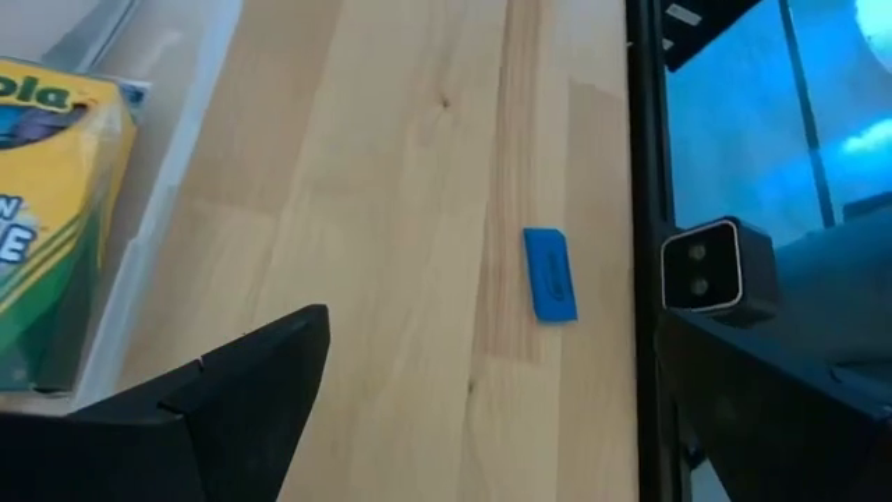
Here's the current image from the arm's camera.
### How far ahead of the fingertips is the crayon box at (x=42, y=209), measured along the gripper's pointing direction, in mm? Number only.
27

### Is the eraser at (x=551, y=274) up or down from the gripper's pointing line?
down

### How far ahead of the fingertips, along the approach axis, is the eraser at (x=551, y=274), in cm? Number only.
11.6

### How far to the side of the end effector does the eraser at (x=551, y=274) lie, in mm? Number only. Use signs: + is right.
41

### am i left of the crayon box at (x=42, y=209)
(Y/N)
N

